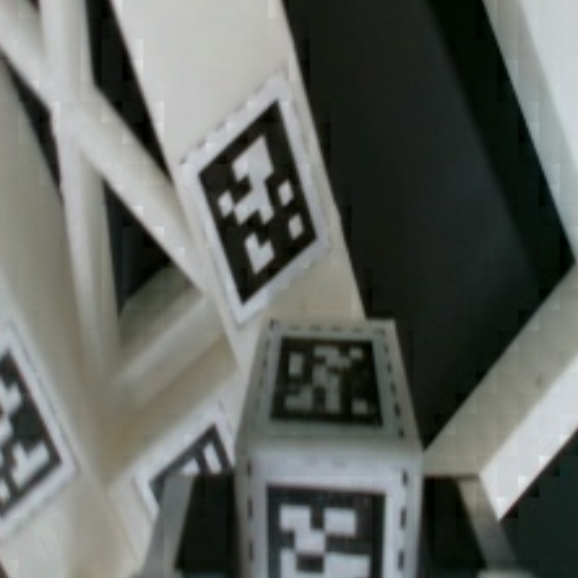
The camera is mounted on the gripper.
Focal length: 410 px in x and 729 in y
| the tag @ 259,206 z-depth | 9.6 cm |
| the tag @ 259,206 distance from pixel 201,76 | 2.0 cm |
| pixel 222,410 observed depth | 10.6 cm |
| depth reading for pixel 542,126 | 17.5 cm |
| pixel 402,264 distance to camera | 20.0 cm |
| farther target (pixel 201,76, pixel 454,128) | Pixel 454,128 |
